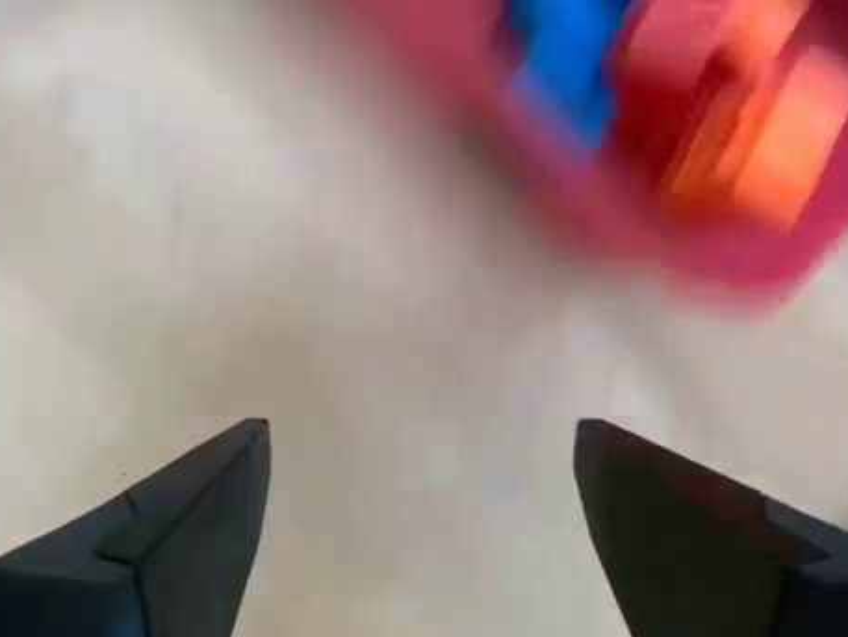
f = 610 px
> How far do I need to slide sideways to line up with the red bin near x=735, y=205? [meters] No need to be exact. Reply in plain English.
Approximately 0.08 metres right.
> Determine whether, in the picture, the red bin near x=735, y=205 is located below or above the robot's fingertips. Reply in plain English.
In the picture, the red bin near x=735, y=205 is above the robot's fingertips.
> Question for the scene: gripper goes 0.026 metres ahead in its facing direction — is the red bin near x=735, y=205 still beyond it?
Yep
